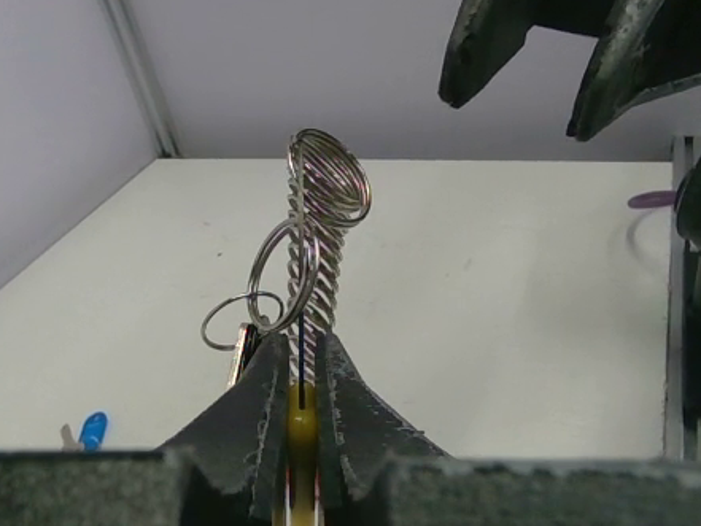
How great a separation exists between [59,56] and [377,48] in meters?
0.418

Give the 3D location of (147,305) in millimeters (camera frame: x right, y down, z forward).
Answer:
(-212, 45, 636)

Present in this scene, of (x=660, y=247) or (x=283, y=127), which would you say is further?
(x=283, y=127)

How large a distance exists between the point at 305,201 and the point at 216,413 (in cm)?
6.2

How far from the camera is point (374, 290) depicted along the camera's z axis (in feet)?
1.937

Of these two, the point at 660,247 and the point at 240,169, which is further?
the point at 240,169

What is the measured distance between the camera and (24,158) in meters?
0.762

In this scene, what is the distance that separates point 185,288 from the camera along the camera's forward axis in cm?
64.8

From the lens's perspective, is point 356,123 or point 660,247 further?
point 356,123

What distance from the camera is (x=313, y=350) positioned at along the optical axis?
13.1 cm

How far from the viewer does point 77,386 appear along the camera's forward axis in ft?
1.811

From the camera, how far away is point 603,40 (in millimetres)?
122

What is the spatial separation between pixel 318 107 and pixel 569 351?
51.4 cm

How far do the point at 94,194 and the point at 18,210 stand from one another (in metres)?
0.128

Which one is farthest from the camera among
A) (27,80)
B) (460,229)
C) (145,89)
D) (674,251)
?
(145,89)

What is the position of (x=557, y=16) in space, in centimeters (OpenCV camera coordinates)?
(6.0, -7.2, 18.6)

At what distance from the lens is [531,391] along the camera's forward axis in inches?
18.11

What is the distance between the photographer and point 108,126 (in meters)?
0.886

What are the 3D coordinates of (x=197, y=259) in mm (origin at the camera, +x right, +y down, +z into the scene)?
(-172, -4, 691)

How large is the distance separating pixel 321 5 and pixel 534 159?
1.069 ft

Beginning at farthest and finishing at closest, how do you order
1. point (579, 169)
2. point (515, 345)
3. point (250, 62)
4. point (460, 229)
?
1. point (250, 62)
2. point (579, 169)
3. point (460, 229)
4. point (515, 345)

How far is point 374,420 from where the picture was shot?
9.2cm

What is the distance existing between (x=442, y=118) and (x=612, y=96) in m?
0.702
